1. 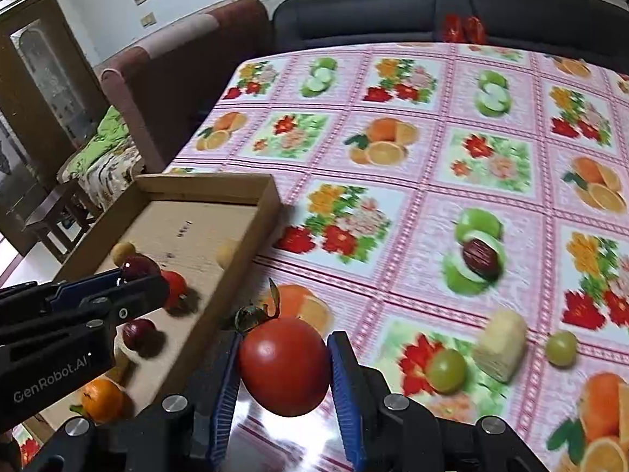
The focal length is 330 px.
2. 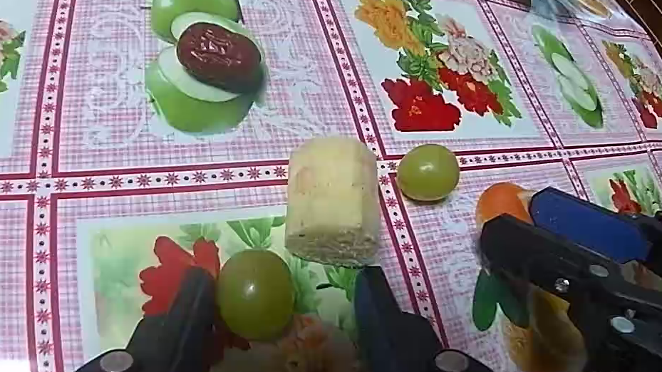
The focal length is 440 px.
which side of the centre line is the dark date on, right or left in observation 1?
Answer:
right
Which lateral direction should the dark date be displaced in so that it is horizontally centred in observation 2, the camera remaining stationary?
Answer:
right
